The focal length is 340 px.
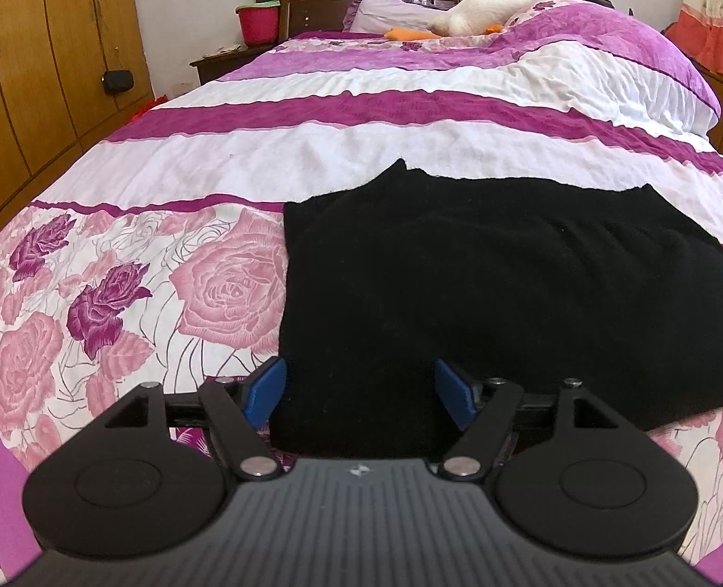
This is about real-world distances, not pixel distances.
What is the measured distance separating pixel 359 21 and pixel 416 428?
6.185 ft

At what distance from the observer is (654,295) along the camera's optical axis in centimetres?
18.1

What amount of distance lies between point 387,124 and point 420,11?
1.491 metres

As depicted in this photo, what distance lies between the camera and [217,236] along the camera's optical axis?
0.255 meters

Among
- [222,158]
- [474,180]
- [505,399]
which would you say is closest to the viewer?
[505,399]

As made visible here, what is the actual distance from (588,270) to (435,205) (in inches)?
5.05

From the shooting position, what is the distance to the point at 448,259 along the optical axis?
205 mm

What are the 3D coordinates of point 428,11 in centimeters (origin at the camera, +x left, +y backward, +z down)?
(-33.9, -126.3, -140.5)

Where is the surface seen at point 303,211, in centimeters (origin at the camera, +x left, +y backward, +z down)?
(4.5, -25.9, -6.4)

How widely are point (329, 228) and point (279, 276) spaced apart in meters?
0.047

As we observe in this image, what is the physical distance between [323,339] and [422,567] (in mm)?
137

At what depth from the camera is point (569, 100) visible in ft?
1.647

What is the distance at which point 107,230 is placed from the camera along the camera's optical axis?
29.2cm

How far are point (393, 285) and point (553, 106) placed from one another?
58.7 cm

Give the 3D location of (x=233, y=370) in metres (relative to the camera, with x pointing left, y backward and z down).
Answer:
(0.069, -0.175, 0.042)

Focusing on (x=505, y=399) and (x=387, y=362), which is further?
(x=387, y=362)

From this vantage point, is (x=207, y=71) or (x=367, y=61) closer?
(x=367, y=61)

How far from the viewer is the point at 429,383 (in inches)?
5.90

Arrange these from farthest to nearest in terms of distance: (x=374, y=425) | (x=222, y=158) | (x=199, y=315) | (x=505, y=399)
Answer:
1. (x=222, y=158)
2. (x=199, y=315)
3. (x=374, y=425)
4. (x=505, y=399)

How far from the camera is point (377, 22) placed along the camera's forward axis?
1323 mm

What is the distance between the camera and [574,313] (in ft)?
0.577

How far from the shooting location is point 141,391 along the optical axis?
0.275 ft

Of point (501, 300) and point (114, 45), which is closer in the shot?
point (501, 300)
